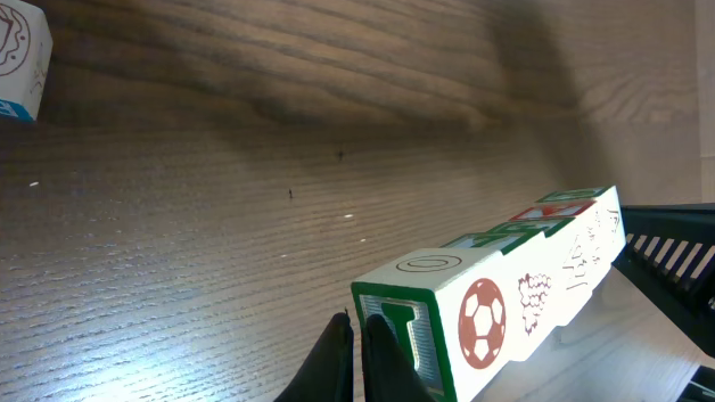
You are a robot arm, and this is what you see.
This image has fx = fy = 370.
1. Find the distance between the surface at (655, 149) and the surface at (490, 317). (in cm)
My estimate is 61.9 centimeters.
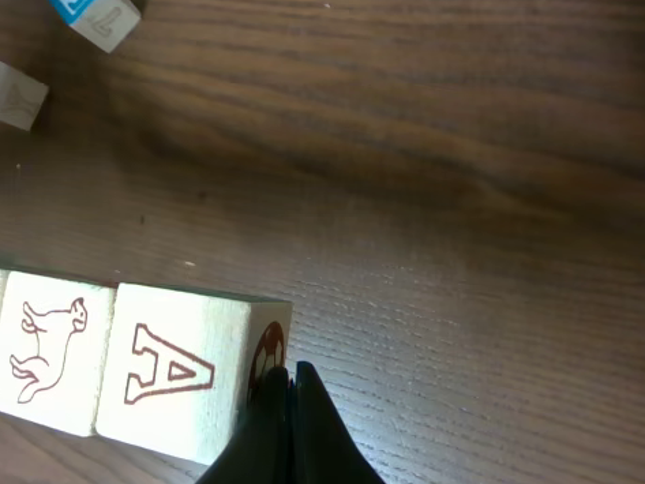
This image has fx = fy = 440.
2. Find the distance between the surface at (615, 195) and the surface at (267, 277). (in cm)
My estimate is 14.3 centimeters.
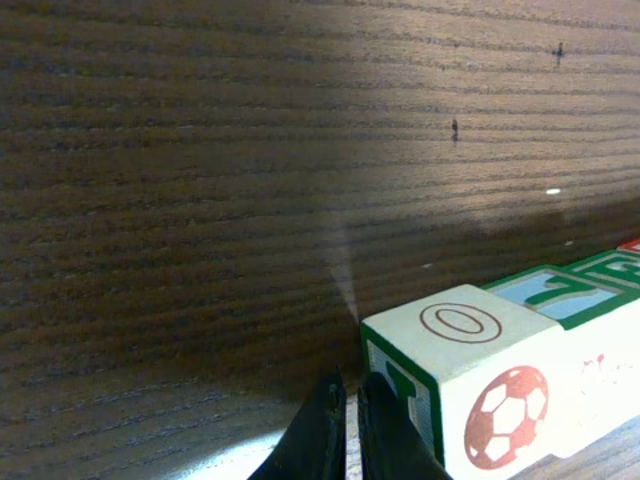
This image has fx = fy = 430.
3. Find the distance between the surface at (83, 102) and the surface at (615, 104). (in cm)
My estimate is 13.2 centimeters.
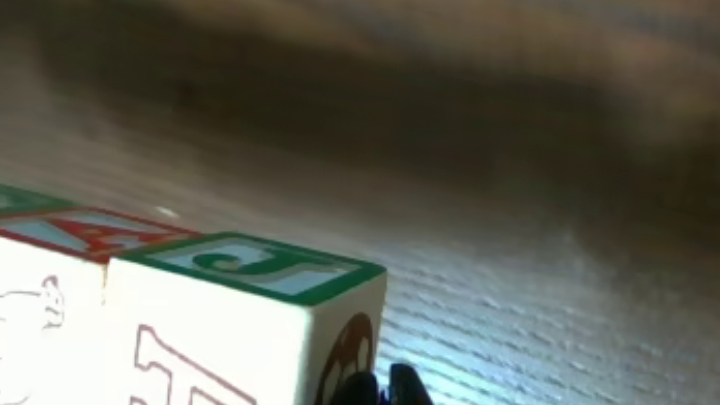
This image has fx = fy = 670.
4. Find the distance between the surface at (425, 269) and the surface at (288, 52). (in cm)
My estimate is 6.5 centimeters.
